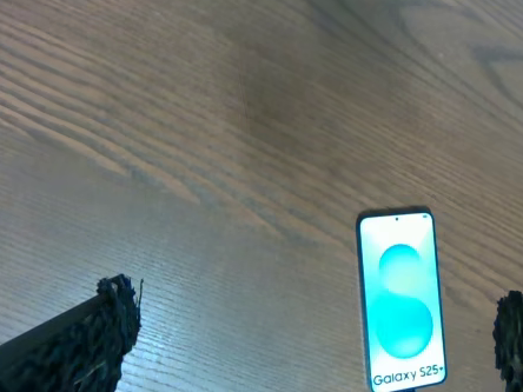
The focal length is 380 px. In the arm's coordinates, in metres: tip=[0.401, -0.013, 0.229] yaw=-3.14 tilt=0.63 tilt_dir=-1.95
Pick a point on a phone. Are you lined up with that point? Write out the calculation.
Phone: at (398, 256)
Where the gripper would land if lowered vertically: (238, 253)
Gap right in the image ~ 0.142 m
Gap up in the image ~ -0.002 m
Image right, in the arm's axes = (cos(yaw), sin(yaw)) = (cos(-3.14), sin(-3.14)) = (-1.000, -0.002)
Image up, in the arm's axes = (-sin(yaw), cos(yaw)) = (0.002, -1.000)
Move = gap right * image right + gap up * image up = 0.142 * (-1.000, -0.002) + (-0.002) * (0.002, -1.000) = (-0.142, 0.002) m
Goal = tip + move = (0.401, -0.013) + (-0.142, 0.002) = (0.259, -0.011) m
Length of the move = sqrt((-0.142)**2 + 0.002**2) = 0.142 m
Lined up (within 0.02 m)? 0.142 >= 0.02, so no
